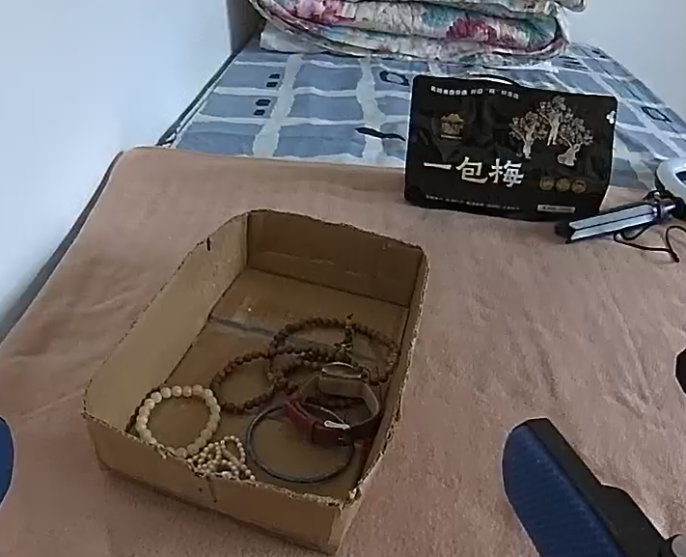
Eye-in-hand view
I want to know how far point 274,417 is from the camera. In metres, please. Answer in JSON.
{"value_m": 0.401}

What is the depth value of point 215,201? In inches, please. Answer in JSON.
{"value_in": 25.4}

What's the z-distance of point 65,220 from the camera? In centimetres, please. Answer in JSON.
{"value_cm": 56.8}

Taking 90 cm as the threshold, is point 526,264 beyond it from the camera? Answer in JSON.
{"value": false}

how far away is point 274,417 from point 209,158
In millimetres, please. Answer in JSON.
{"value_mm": 413}

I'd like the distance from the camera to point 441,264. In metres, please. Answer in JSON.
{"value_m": 0.581}

